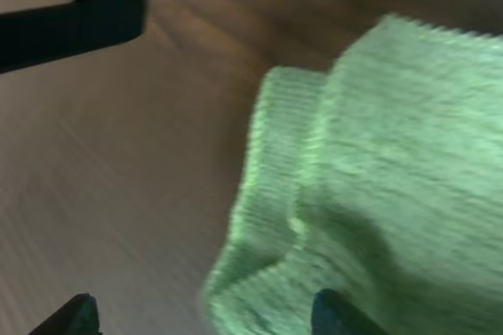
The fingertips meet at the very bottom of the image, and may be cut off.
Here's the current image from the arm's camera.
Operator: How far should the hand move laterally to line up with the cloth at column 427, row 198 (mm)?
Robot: Right 51 millimetres
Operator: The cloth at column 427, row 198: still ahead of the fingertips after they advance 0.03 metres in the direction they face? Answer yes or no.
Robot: No
